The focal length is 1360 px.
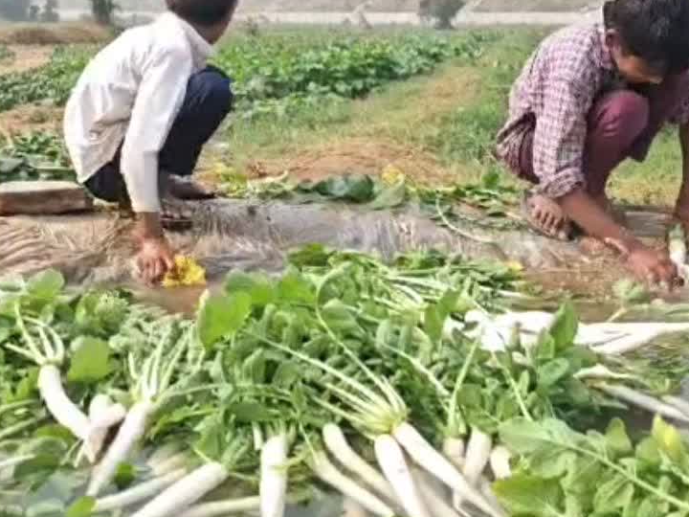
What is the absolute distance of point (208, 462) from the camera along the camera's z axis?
2.75m

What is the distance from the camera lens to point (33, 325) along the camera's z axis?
11.1ft

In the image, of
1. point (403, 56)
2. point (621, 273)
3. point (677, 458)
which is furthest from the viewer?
point (403, 56)

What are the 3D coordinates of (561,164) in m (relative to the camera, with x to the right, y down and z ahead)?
(0.78, -0.34, 4.85)

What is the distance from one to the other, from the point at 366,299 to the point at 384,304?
86mm

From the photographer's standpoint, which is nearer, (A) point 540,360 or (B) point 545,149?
(A) point 540,360

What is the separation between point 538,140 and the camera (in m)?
4.96

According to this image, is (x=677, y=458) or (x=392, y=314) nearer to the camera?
(x=677, y=458)

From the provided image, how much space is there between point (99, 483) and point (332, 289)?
767 mm

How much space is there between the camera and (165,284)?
469cm

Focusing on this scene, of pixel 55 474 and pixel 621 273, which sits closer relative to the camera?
pixel 55 474

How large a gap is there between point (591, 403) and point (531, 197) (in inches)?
93.6

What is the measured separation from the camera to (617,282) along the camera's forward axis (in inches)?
180

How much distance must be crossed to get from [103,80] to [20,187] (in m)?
0.59

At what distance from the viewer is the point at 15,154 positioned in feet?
19.9

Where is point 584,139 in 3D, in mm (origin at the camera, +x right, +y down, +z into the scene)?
(879, -437, 4973)

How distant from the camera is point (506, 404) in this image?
2761 mm

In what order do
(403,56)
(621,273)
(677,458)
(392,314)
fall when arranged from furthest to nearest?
(403,56), (621,273), (392,314), (677,458)

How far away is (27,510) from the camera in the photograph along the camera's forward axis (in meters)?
2.60

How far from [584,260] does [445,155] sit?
336 centimetres

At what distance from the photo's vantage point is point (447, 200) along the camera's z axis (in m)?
5.63

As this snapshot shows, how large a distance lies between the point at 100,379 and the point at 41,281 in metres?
0.43

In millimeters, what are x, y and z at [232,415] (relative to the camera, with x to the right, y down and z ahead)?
(-234, 328, 2847)
